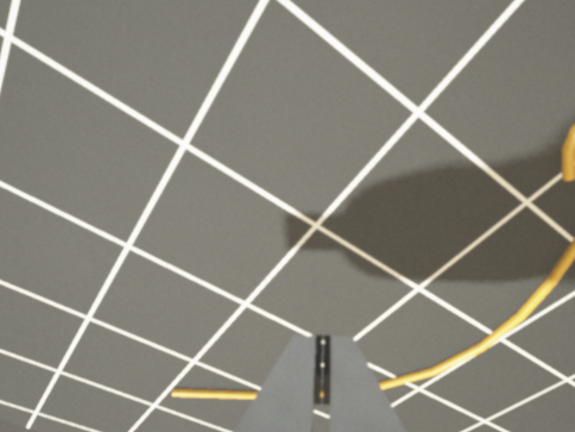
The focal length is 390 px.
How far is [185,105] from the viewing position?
0.13 meters

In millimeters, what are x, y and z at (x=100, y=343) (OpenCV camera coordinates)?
(-95, 65, 205)

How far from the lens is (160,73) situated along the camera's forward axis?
125 mm

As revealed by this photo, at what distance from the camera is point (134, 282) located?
178 millimetres

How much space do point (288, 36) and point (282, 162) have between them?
0.04 m

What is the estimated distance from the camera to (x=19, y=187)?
6.08 inches

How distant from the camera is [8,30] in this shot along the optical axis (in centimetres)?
12.3

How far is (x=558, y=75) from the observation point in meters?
0.11

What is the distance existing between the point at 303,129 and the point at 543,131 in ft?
0.26

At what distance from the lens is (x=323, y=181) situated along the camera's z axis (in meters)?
0.14

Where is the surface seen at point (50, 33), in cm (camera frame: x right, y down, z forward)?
(-6.8, -5.2, 12.2)

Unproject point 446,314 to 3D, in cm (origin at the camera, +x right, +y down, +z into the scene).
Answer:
(7.4, 4.6, 17.1)

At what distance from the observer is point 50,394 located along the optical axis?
0.778 feet

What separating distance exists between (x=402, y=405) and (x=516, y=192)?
145 millimetres

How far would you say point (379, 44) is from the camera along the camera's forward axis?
0.11 m
